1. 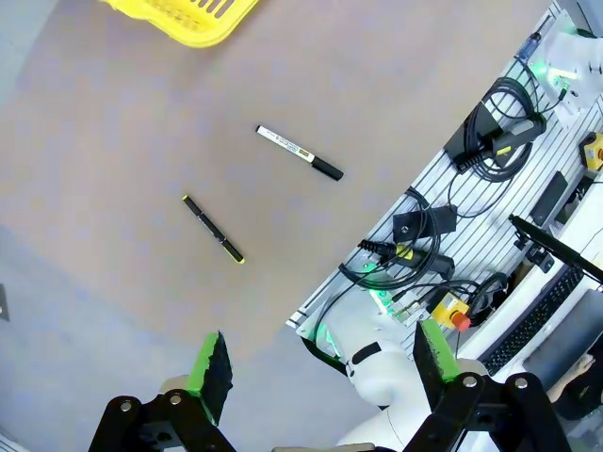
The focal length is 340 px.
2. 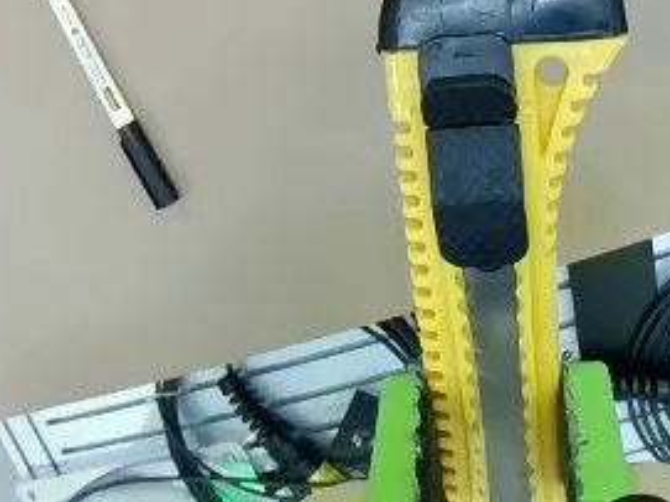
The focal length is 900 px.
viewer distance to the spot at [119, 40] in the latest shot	18.5 inches.
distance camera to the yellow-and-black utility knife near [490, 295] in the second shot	5.2 inches.
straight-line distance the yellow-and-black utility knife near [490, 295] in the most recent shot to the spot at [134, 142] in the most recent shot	14.8 inches.
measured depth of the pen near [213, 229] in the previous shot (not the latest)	19.1 inches.
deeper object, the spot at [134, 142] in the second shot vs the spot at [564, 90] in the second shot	The spot at [134, 142] in the second shot.
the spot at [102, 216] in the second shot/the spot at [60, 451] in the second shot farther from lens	The spot at [60, 451] in the second shot.
